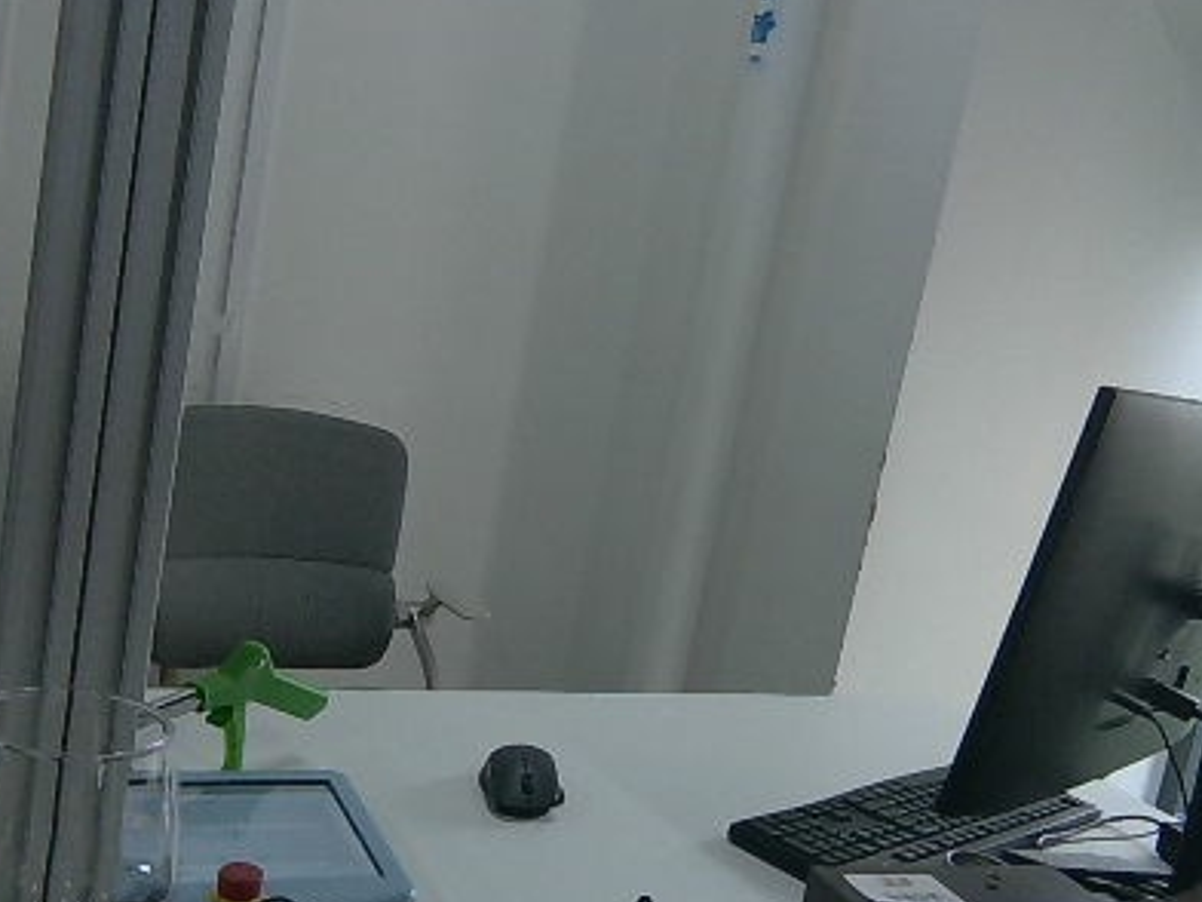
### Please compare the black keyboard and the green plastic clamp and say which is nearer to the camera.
The green plastic clamp

